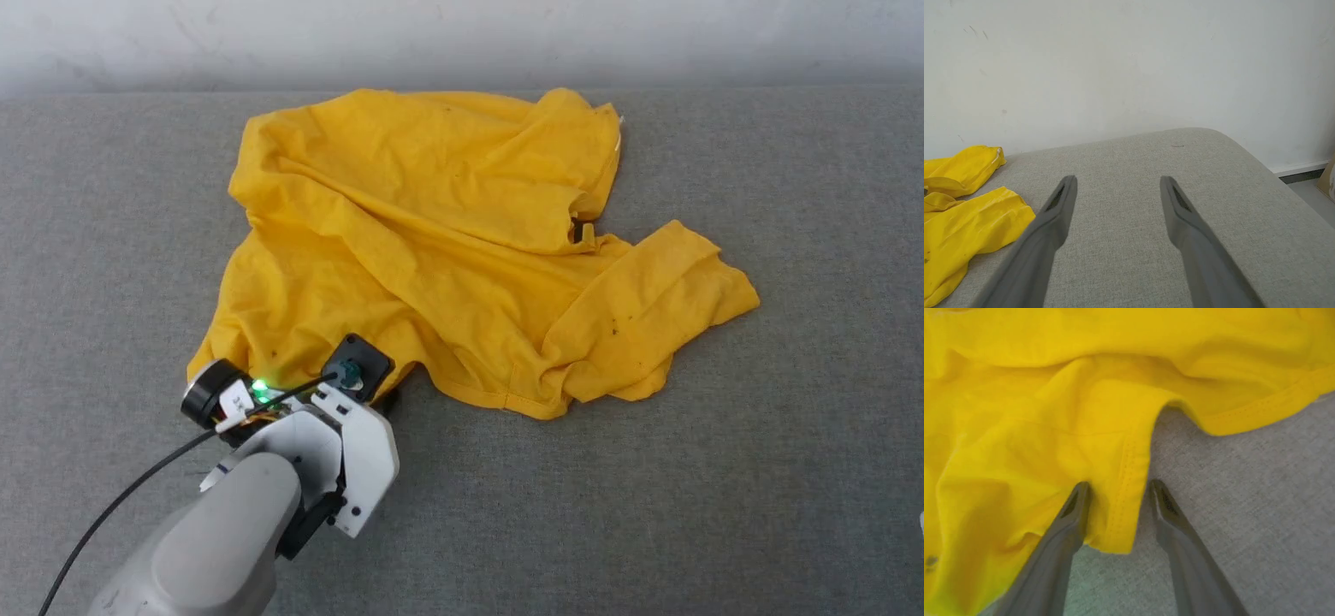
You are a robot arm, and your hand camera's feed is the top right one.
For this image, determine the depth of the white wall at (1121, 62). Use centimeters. 44.9 centimeters
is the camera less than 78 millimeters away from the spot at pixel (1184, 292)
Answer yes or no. no
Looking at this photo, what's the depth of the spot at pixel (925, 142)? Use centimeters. 47.8 centimeters
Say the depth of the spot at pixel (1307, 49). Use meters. 0.500 meters
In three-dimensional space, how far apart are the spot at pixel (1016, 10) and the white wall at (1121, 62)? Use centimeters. 20.8 centimeters
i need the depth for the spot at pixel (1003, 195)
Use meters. 0.246 meters
